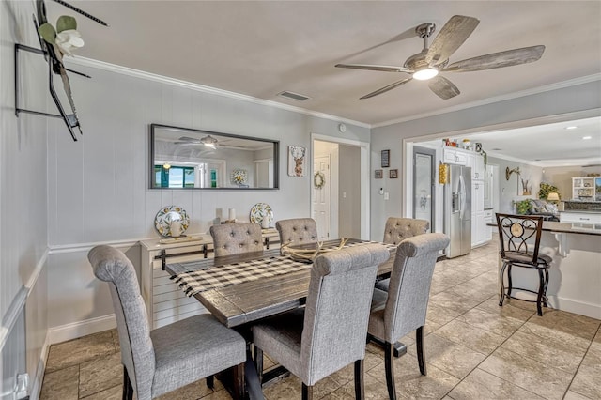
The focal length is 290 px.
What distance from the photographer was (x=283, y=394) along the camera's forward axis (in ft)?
6.02

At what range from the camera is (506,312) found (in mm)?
3066

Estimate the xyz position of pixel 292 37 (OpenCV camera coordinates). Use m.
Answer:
(-0.06, -1.25, 2.22)

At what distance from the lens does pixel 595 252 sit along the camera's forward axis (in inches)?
115

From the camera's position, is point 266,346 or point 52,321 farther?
point 52,321

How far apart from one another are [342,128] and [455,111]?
1.61 metres

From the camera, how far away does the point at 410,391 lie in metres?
1.86

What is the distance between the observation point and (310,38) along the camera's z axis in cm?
224

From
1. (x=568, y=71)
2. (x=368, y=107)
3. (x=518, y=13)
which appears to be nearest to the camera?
(x=518, y=13)

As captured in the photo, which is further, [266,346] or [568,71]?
[568,71]

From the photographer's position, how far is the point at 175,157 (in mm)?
3061

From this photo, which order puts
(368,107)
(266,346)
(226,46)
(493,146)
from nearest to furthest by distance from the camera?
(266,346)
(226,46)
(368,107)
(493,146)

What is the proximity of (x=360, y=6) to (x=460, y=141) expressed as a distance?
16.2ft

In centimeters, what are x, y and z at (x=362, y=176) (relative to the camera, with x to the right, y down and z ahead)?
(107, -40, 505)

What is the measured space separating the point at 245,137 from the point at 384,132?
2.51 m

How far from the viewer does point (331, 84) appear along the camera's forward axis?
3.19 meters

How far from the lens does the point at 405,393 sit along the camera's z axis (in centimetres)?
183

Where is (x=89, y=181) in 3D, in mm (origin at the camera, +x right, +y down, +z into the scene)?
(-1897, -165, 2615)

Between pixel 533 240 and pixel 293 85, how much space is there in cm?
329

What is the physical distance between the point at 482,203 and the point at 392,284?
6.03m

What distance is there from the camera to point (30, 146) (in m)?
1.72

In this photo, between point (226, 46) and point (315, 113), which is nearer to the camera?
point (226, 46)

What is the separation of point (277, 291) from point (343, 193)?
4.18 m
